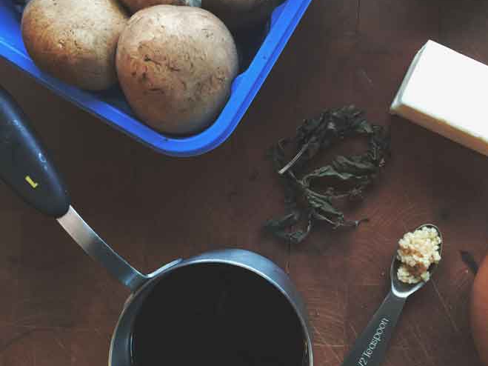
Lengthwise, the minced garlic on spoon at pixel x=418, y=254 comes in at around 26 mm.
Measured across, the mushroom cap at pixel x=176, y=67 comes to 48 mm.
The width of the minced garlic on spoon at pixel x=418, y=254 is 18 mm.
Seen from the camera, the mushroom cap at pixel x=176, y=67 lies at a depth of 333 mm.
